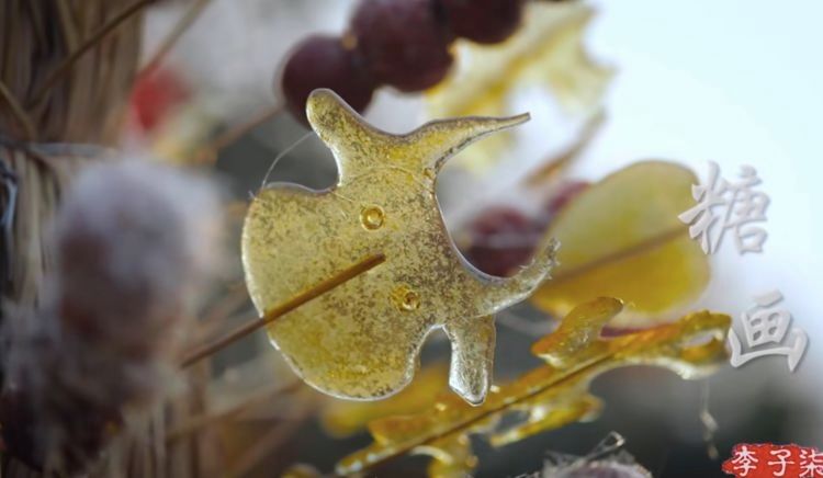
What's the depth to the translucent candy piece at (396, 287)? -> 0.465 metres
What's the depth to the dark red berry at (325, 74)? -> 0.553 metres
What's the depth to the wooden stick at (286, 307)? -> 0.471 metres
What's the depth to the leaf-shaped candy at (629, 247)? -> 0.534 metres
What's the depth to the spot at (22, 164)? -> 0.532 metres
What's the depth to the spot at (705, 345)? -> 0.474 metres
